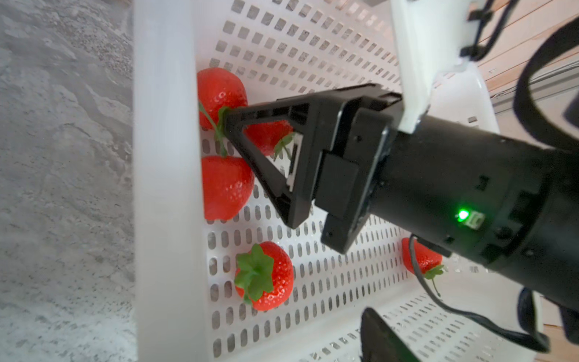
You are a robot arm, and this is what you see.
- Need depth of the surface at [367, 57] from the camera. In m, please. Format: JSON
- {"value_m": 0.20}
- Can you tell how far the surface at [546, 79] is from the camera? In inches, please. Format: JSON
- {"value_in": 21}
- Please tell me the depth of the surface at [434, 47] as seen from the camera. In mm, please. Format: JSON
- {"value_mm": 101}
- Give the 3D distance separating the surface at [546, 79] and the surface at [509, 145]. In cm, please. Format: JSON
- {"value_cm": 64}
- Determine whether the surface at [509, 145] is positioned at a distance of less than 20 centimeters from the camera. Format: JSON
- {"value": true}
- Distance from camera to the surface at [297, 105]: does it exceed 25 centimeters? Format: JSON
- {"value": false}
